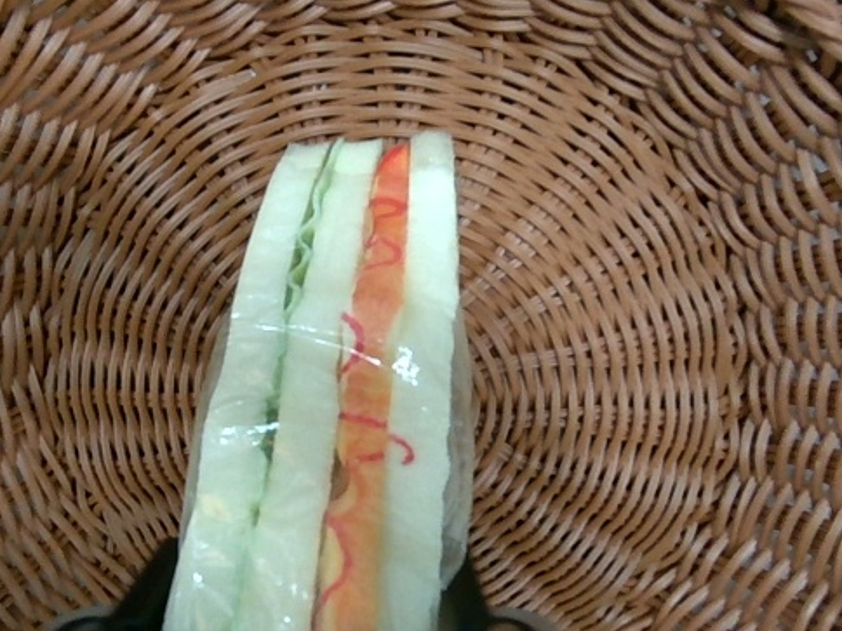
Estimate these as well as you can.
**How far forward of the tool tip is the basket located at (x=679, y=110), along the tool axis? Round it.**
About 4 centimeters, forward only.

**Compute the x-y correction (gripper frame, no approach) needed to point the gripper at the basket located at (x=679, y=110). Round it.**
Go 10 centimeters to the right and 11 centimeters up.

